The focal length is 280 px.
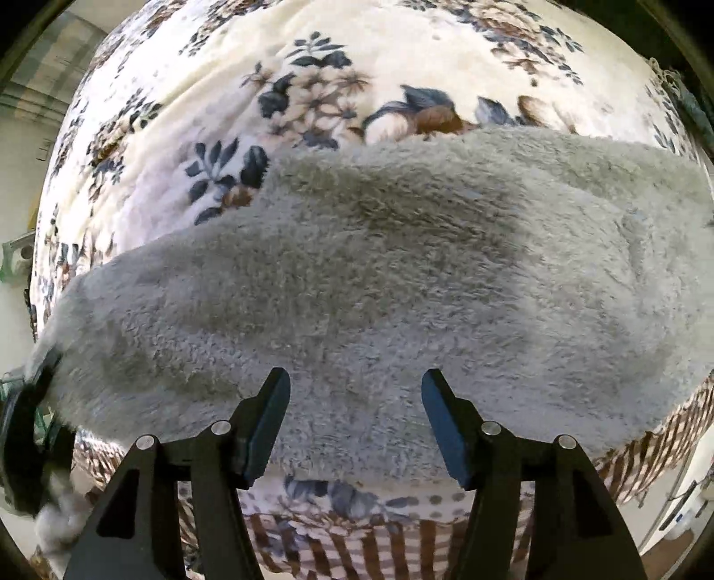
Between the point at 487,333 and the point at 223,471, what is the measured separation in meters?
0.17

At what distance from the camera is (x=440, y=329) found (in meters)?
0.17

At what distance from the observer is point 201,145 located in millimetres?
210

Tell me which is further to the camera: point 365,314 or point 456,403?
point 365,314

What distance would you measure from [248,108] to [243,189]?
9.1 cm

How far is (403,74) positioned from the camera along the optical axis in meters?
0.19

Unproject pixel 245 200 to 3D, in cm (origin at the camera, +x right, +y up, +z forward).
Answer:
(-9.4, 9.4, 21.0)

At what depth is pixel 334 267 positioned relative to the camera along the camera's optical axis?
0.17m

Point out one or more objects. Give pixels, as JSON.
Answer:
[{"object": "floral blanket", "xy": [339, 58]}]

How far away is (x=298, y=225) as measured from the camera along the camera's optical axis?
16.9 cm

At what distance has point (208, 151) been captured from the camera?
209mm

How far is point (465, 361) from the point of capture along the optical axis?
6.79 inches

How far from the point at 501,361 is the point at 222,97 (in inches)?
14.04

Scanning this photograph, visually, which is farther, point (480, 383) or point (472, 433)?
point (480, 383)

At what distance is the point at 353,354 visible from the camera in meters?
0.18

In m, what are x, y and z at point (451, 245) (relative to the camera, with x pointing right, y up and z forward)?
(0.062, 0.041, 0.167)

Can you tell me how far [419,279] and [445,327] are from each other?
0.04 m
